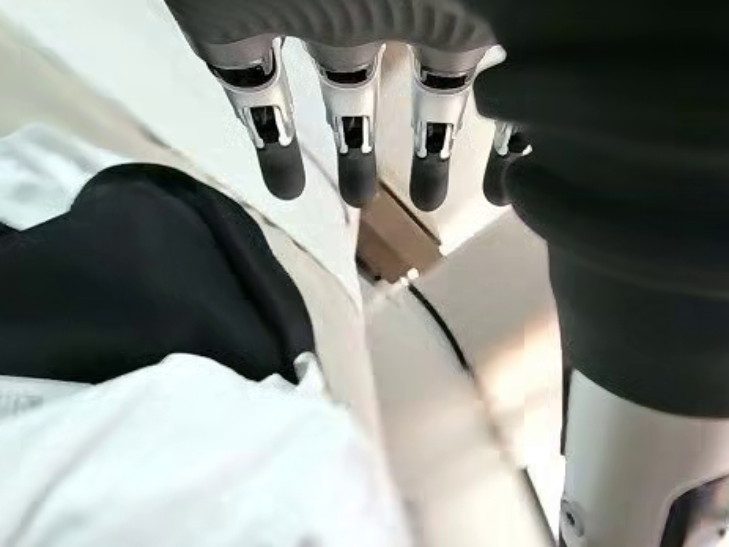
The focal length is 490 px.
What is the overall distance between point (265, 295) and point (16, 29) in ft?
1.054

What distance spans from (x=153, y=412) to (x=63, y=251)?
81 millimetres

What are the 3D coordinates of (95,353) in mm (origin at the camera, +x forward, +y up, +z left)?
(212, -35, 114)

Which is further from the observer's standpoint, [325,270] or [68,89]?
[325,270]

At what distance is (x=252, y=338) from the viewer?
0.291 m

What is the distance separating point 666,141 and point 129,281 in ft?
0.780

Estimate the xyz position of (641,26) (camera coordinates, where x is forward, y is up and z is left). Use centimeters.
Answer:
(4.4, 2.2, -2.4)

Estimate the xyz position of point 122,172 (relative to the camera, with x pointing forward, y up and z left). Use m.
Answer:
(0.301, 0.059, 0.143)

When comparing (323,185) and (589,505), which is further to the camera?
(323,185)

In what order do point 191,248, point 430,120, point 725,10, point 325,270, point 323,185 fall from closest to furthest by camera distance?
point 725,10 → point 430,120 → point 191,248 → point 325,270 → point 323,185

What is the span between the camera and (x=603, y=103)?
0.158 ft

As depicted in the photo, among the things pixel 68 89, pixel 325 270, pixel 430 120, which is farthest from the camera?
pixel 325 270

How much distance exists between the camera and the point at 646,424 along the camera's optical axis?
2.31 inches

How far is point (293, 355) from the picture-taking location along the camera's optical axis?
1.034 ft

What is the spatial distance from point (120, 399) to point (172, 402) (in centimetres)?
2.3

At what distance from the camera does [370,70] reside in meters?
0.139

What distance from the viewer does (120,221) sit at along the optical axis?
25.4 cm

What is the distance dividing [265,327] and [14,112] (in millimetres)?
232

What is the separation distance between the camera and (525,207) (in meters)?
0.063

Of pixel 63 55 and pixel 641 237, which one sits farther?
pixel 63 55

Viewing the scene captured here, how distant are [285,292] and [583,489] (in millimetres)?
277

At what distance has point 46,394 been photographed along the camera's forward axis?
0.678 ft

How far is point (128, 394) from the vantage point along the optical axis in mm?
222
